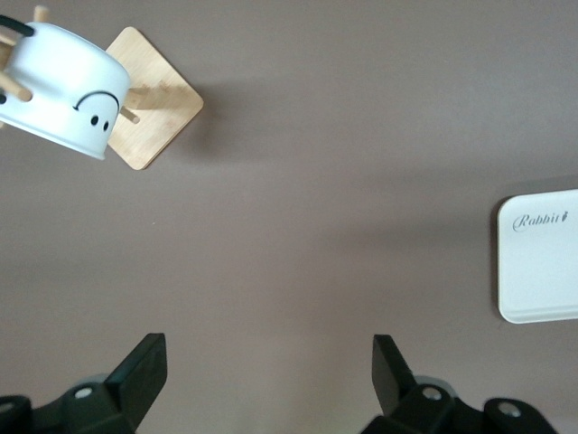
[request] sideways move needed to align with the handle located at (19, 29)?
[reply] Left: 198mm
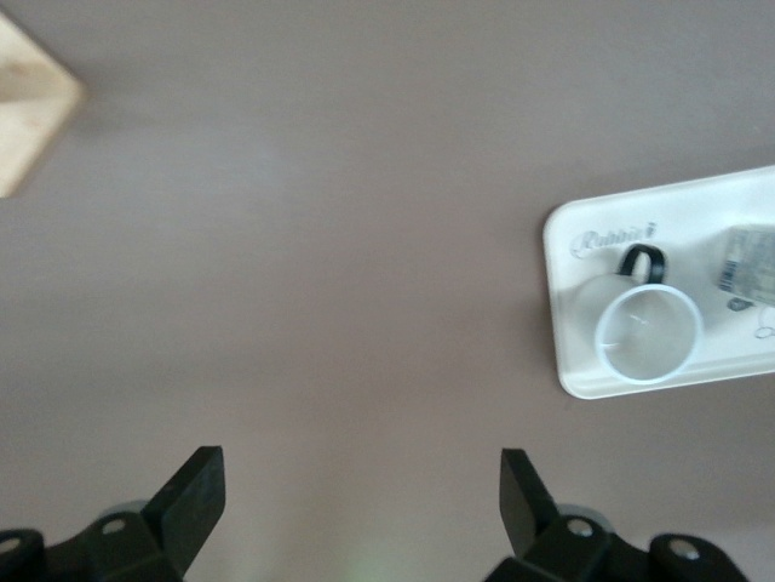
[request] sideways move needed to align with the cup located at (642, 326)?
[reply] Right: 283mm
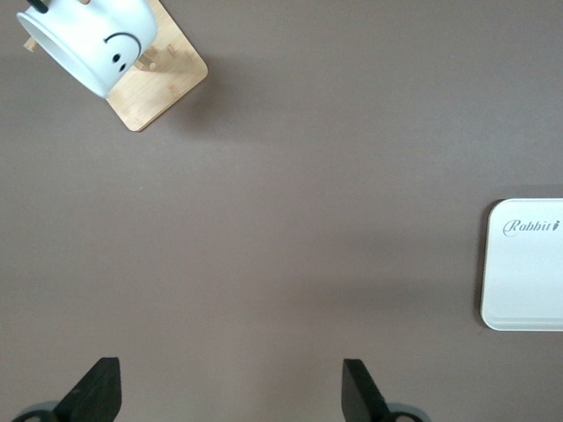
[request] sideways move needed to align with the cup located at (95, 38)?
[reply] Left: 129mm
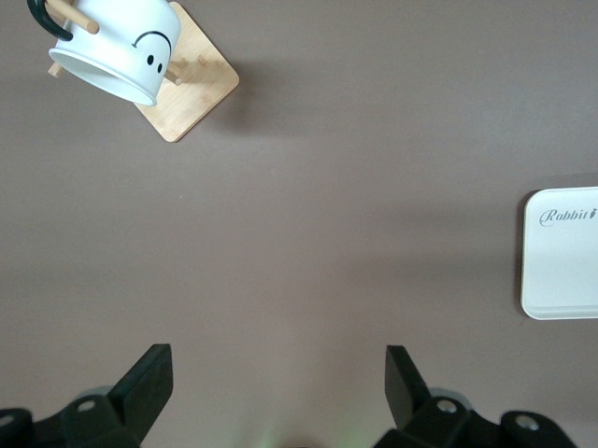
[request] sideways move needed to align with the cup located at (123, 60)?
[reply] Left: 147mm
